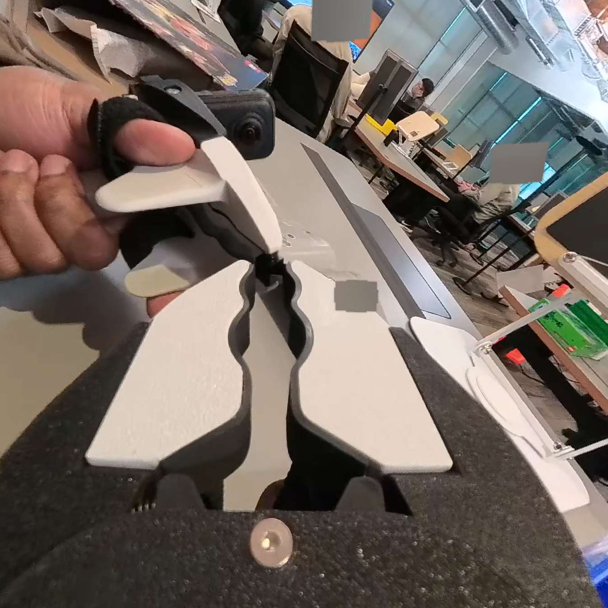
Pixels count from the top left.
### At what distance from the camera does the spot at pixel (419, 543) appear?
5.4 cm

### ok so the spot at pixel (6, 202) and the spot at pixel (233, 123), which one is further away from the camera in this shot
the spot at pixel (233, 123)

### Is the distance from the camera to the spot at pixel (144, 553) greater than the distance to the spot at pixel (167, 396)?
nope

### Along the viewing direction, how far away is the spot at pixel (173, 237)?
17.9 cm

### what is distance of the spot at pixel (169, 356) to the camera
8.2 cm

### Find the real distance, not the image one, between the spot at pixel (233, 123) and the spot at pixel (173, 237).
10.6 cm

